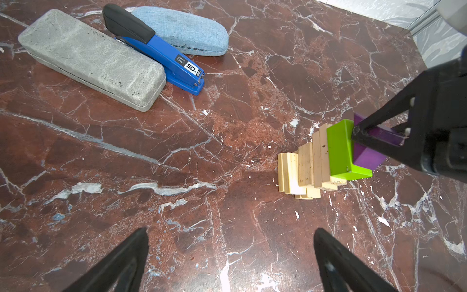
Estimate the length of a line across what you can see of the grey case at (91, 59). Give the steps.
True span ~ 7.2 cm
Edges: (80, 82), (105, 34)
Span in the image = sqrt((105 - 80)**2 + (82 - 34)**2) = 54 px
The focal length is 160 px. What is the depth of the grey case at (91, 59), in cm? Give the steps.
Distance = focal length * true span / span in the image = 160 * 7.2 / 54 = 21.3 cm
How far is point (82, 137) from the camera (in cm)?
21.8
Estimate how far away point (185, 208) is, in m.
0.227
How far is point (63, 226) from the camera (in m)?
0.188
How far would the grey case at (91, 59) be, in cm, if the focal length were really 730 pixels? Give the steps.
Distance = focal length * true span / span in the image = 730 * 7.2 / 54 = 97.3 cm
